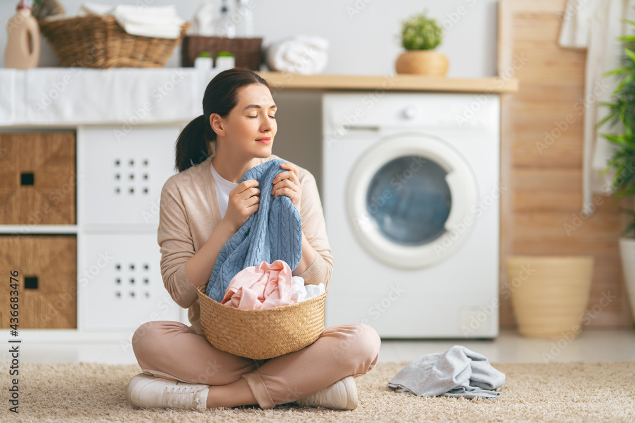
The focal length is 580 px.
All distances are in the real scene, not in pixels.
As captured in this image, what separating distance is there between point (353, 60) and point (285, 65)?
1.59 ft

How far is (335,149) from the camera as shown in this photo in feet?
7.33

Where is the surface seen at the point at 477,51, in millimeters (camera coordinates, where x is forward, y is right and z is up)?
(2672, 735, 739)

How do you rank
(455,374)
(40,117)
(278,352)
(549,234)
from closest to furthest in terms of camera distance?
(278,352)
(455,374)
(40,117)
(549,234)

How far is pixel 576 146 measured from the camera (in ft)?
8.43

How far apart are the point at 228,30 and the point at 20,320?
1424mm

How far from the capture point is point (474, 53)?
2.67 meters

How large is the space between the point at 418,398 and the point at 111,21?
1.66 metres

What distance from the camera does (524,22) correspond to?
259cm

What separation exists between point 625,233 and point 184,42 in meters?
2.06

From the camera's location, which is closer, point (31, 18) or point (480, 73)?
point (31, 18)

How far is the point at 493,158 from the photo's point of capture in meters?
2.23

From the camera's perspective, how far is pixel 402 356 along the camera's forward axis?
200cm

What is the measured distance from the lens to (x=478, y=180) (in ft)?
7.32

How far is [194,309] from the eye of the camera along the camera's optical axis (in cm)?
143

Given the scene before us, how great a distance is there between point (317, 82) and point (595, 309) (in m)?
1.60

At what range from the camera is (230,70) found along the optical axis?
1387mm

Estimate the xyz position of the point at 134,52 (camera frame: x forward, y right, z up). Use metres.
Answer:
(2.18, -0.69, 0.60)

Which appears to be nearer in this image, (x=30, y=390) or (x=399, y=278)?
(x=30, y=390)

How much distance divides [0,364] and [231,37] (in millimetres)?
1466

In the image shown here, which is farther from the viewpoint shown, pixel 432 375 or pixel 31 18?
pixel 31 18

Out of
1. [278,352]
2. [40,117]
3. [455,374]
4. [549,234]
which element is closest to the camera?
[278,352]

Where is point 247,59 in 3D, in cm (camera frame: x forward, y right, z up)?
(240, -29, 63)
